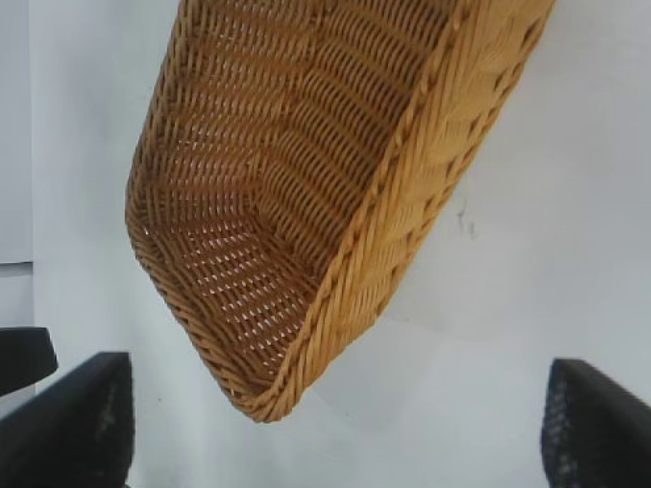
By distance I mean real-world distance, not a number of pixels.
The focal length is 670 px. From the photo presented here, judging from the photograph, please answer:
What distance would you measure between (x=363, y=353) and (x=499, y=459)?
0.310 feet

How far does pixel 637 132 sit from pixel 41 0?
1.981ft

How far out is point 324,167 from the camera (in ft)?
1.289

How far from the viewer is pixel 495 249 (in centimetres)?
31.7

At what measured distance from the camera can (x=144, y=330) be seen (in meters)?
0.565

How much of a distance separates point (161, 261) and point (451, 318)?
0.170 m

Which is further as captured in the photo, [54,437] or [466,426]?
[466,426]

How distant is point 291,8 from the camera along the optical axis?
37.7cm

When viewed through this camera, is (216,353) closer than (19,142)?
Yes

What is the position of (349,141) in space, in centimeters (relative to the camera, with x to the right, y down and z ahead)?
(1.4, -5.8, 37.8)

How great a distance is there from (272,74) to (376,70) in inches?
2.68

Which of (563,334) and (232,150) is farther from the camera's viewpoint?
(232,150)

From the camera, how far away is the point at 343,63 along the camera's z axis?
0.378 m

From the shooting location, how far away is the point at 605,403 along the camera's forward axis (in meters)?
0.100

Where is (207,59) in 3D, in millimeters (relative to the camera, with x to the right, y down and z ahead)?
(-65, -102, 373)

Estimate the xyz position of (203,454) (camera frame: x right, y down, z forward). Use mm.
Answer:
(-92, 160, 521)

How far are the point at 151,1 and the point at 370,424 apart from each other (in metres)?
0.358

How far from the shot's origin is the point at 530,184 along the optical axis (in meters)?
0.302

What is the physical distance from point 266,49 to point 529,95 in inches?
6.26

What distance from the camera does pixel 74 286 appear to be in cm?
65.2

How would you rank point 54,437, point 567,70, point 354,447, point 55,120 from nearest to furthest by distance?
point 54,437 → point 567,70 → point 354,447 → point 55,120

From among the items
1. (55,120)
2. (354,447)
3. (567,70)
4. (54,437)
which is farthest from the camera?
(55,120)

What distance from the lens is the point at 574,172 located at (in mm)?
287
